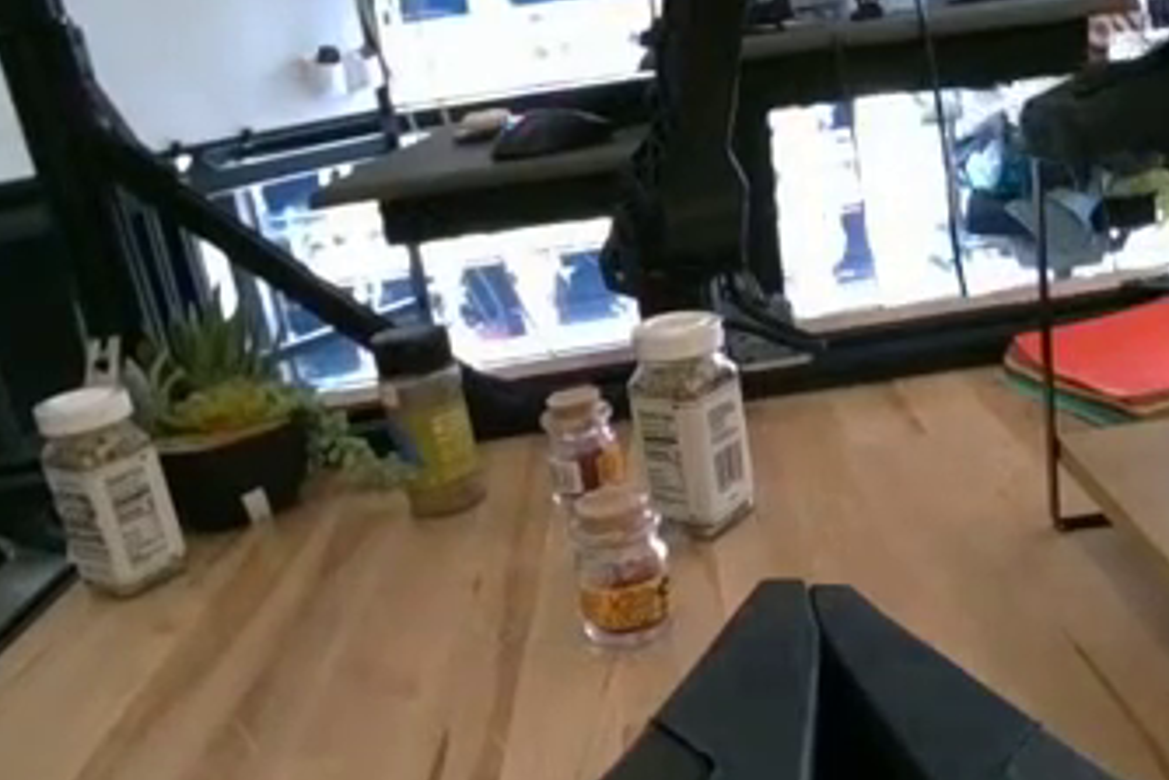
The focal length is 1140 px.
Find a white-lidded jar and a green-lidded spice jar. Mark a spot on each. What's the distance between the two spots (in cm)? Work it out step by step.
White-lidded jar: at (103, 463), depth ≈ 58.3 cm
Green-lidded spice jar: at (421, 379), depth ≈ 64.2 cm
Offset in the image plane ≈ 15.8 cm
Depth offset = 64.2 - 58.3 = 5.9 cm
Total distance = √(offset in the image plane² + depth offset²) = √(15.8² + 5.9²) = 16.9 cm
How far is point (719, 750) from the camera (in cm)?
7.1
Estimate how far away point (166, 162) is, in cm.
70.6
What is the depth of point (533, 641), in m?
0.500
